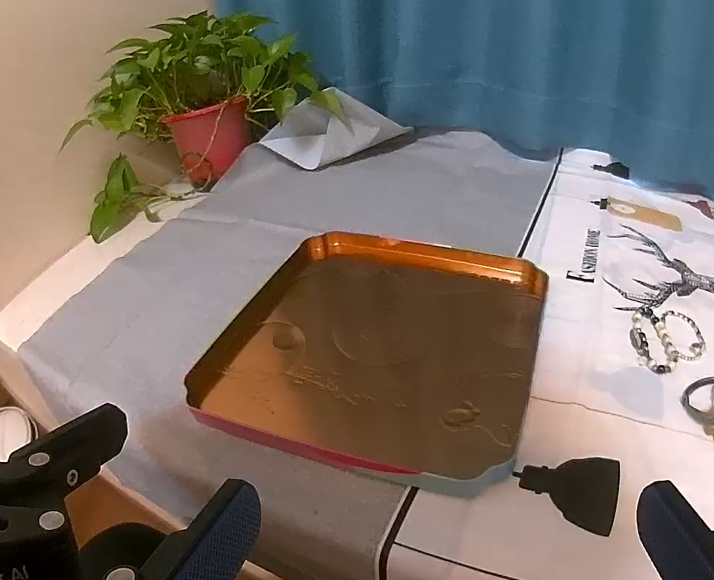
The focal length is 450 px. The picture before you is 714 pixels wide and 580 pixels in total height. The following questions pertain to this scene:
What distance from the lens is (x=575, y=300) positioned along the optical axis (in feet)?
1.222

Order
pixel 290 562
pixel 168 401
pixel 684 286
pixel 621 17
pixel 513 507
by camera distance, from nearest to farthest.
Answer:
pixel 513 507 < pixel 290 562 < pixel 168 401 < pixel 684 286 < pixel 621 17

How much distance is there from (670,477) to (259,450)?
27.4 cm

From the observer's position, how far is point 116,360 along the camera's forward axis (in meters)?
0.388

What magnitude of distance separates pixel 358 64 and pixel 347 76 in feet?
0.092

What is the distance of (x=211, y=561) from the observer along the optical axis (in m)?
0.084

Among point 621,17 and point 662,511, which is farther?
point 621,17

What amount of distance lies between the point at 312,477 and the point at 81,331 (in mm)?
350

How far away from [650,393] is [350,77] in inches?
26.94

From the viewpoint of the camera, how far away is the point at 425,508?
0.233 m

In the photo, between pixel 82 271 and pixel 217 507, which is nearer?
pixel 217 507

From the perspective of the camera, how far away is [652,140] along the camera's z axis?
0.534 metres

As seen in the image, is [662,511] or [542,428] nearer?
[662,511]

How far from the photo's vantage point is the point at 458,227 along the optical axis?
0.505 meters

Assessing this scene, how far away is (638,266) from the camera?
408 millimetres

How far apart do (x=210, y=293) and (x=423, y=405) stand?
26.6cm

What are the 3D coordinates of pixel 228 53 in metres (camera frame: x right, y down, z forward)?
(-0.215, -0.370, 0.610)

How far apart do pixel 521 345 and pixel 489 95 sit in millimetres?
535

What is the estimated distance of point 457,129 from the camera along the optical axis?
2.553ft

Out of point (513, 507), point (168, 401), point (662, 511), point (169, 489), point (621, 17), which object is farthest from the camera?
point (621, 17)

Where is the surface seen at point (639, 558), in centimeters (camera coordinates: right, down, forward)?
(15.1, 14.7, 17.6)

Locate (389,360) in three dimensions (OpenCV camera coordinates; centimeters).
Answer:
(2.4, 5.4, 33.8)

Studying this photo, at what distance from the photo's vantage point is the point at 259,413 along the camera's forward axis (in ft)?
1.026
